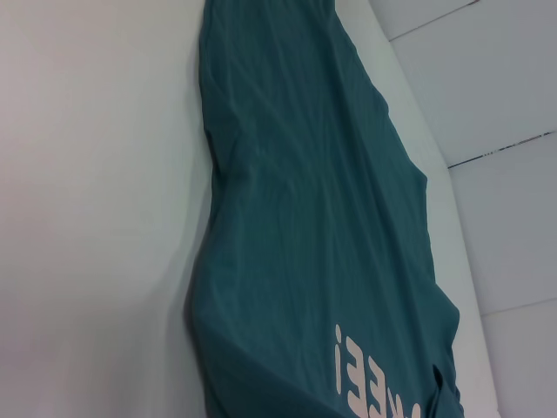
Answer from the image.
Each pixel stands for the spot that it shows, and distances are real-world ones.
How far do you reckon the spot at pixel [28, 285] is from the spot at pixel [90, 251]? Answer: 0.031 m.
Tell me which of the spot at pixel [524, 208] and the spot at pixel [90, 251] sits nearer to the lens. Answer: The spot at pixel [90, 251].
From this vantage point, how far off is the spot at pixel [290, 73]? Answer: 0.452 m.
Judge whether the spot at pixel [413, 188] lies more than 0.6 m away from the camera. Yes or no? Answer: Yes.
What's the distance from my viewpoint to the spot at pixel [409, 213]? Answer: 0.706 m.
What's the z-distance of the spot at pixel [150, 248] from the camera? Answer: 0.229 m.
